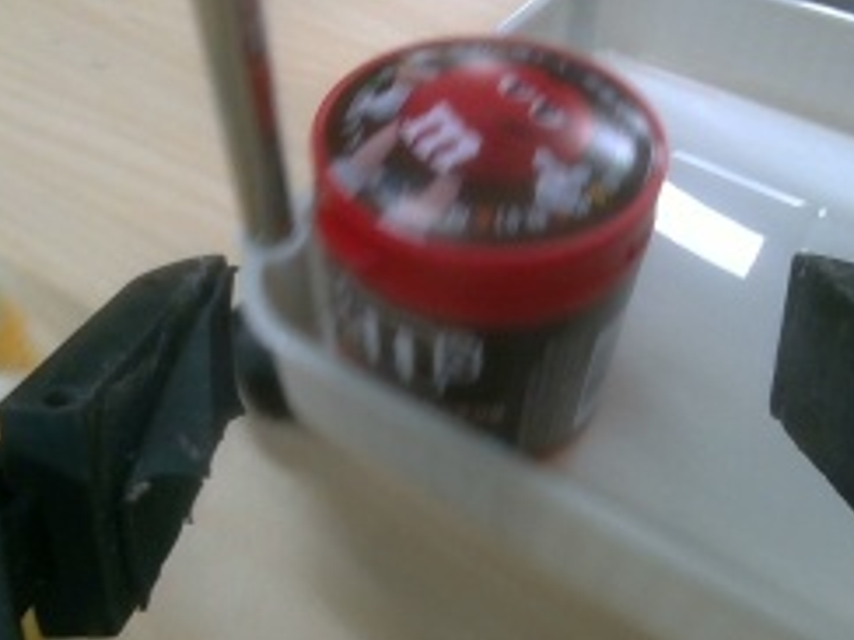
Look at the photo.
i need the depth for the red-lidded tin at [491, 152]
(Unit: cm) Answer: around 13.2 centimeters
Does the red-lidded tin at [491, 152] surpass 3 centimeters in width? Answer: yes
